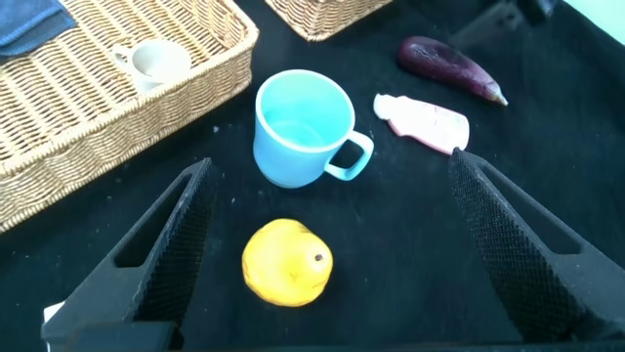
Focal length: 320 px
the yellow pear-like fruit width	7.0 centimeters.
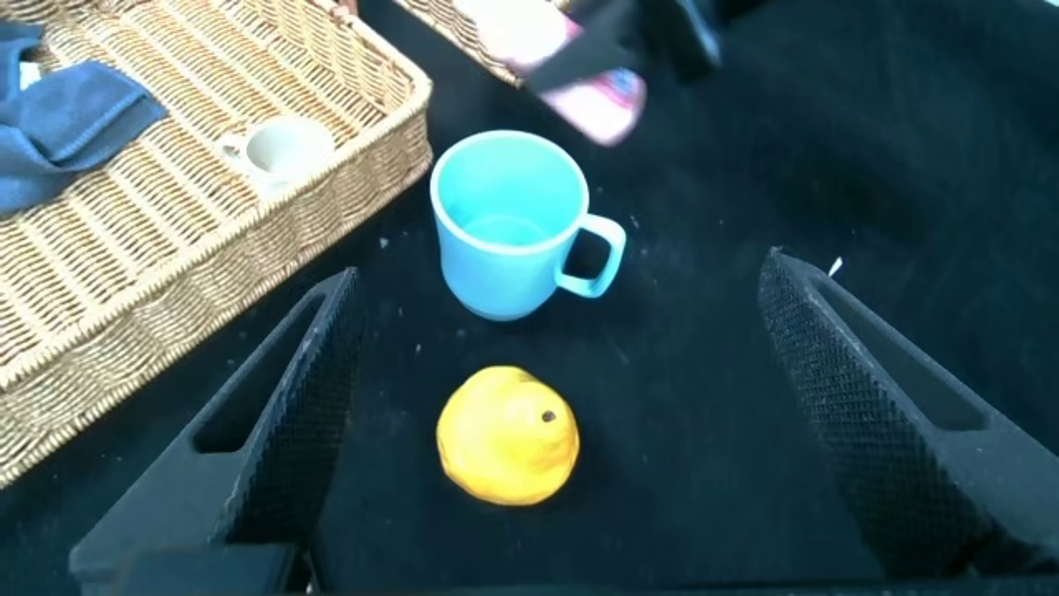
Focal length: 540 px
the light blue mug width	7.7 centimeters.
